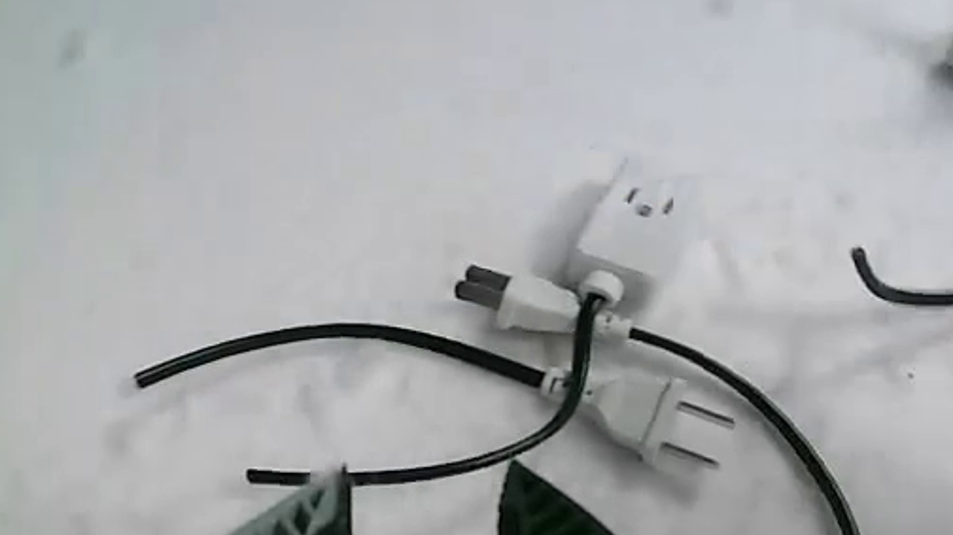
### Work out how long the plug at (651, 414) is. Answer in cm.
At full length, the plug at (651, 414) measures close to 3.5 centimetres.

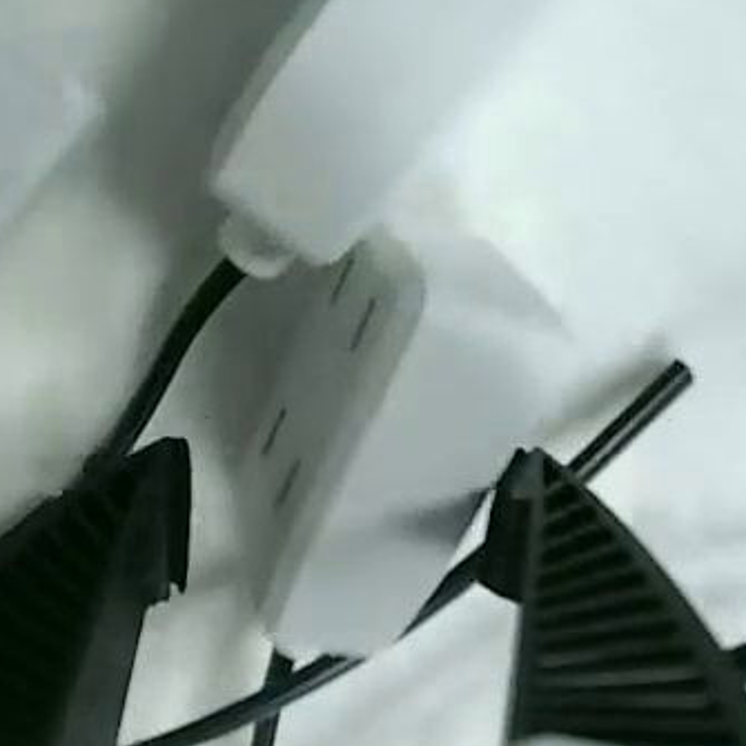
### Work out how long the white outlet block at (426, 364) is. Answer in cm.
At full length, the white outlet block at (426, 364) measures close to 5.5 centimetres.

